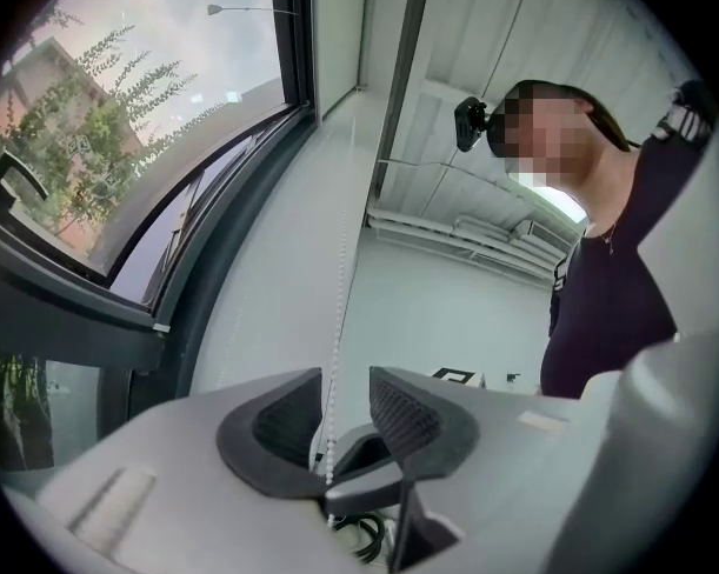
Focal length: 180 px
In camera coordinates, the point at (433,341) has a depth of 185 centimeters.
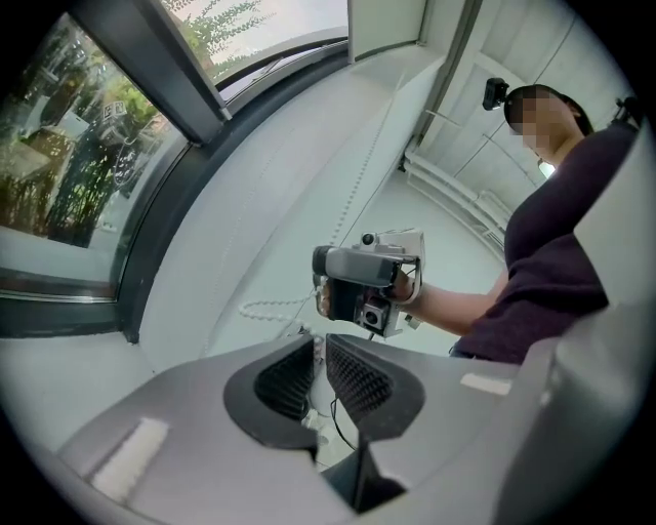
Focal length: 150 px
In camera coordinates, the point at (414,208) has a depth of 179 centimeters.
